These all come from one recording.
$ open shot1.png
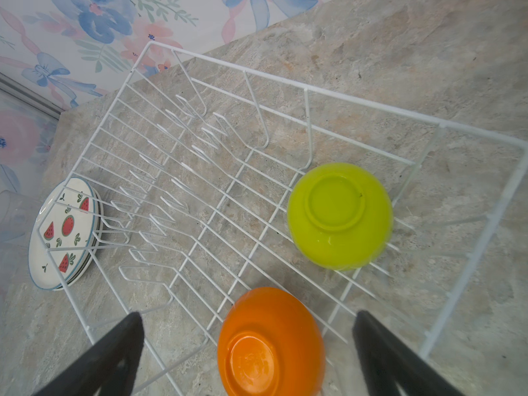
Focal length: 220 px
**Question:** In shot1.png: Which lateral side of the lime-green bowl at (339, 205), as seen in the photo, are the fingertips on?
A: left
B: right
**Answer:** A

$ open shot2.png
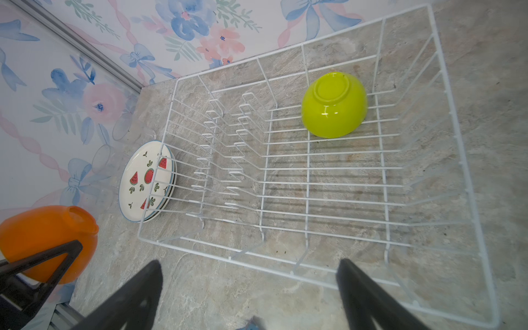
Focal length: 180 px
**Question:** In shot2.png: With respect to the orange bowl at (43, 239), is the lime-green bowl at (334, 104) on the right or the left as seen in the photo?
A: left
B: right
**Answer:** B

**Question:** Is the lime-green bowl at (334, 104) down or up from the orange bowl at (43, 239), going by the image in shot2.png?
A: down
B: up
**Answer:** B

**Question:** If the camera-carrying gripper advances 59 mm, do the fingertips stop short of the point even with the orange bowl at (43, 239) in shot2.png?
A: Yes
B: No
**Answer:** A

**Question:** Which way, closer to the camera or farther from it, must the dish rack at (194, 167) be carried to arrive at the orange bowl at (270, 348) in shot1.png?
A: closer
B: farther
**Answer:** A

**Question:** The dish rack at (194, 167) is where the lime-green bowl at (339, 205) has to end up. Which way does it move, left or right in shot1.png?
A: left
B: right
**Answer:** A

